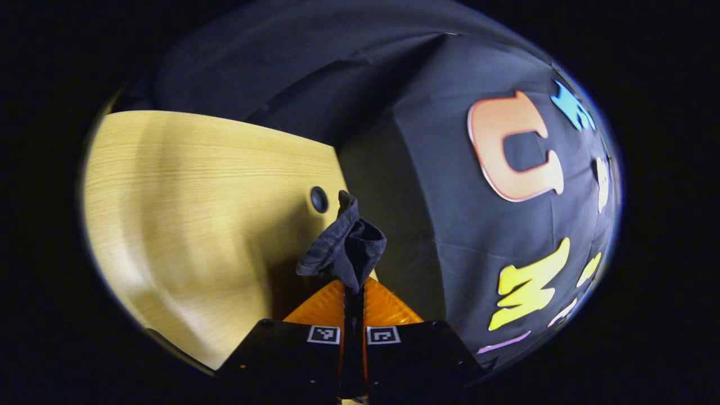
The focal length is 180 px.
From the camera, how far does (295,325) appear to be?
0.062 meters

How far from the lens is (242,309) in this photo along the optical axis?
0.424 feet

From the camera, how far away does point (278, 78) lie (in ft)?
1.090

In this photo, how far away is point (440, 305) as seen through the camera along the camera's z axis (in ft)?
1.266

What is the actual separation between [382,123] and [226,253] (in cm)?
39.6

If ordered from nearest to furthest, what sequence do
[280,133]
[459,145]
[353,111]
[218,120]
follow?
[218,120], [280,133], [459,145], [353,111]

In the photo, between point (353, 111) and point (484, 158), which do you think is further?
point (353, 111)

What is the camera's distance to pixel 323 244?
11.2cm

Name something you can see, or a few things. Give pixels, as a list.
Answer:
- jeans (344, 242)
- table (185, 214)

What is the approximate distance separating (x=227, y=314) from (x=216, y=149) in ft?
0.678

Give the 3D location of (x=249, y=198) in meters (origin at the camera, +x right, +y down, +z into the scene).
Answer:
(-0.133, -0.009, 0.191)

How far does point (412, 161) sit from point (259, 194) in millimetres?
292

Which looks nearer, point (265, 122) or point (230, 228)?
point (230, 228)

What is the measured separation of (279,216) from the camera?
231 millimetres

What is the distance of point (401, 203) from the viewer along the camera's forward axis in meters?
0.383

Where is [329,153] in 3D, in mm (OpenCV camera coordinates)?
(-72, -150, 432)

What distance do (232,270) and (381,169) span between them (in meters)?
0.351

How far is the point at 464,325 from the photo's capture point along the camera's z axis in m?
0.364
